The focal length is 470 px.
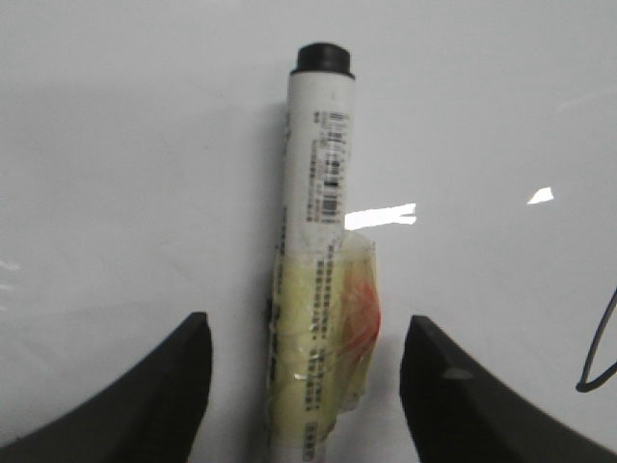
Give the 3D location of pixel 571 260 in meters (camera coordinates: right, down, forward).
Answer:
(0.077, 0.014, 0.142)

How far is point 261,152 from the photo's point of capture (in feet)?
0.425

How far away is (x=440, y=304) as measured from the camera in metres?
0.139

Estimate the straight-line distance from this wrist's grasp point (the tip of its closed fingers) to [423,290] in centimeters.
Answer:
4.2

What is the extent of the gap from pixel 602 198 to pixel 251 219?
102 millimetres

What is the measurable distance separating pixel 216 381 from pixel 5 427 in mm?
58

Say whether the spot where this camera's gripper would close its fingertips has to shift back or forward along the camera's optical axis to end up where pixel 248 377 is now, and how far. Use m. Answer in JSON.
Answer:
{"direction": "forward", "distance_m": 0.020}

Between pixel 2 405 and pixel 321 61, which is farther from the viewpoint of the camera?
pixel 2 405

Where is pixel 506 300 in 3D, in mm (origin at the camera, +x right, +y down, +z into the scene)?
(58, 26, 141)

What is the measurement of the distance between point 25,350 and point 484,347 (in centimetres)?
12.9

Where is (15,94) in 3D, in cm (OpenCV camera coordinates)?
(-7.4, -3.0, 12.2)

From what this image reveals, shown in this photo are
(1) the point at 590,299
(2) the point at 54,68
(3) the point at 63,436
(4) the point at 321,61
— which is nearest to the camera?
(3) the point at 63,436

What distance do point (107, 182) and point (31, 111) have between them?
0.083 ft

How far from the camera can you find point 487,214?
13.8 cm

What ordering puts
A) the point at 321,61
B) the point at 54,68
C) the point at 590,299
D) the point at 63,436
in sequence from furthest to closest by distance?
the point at 590,299, the point at 54,68, the point at 321,61, the point at 63,436

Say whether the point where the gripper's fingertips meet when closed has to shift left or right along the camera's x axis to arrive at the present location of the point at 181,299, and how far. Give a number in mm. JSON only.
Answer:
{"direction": "left", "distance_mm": 35}

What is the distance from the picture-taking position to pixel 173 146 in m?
0.127

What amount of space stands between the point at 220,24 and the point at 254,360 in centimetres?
9.2

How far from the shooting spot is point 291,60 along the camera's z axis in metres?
0.128

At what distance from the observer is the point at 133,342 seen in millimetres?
132

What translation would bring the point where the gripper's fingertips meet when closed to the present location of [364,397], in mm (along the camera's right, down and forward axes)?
(17, 21, 23)

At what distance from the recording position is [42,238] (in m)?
0.126

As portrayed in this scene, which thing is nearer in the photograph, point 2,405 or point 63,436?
point 63,436

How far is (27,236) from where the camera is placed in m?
0.126

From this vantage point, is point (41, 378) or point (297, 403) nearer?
point (297, 403)

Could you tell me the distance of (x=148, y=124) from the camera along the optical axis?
126 mm
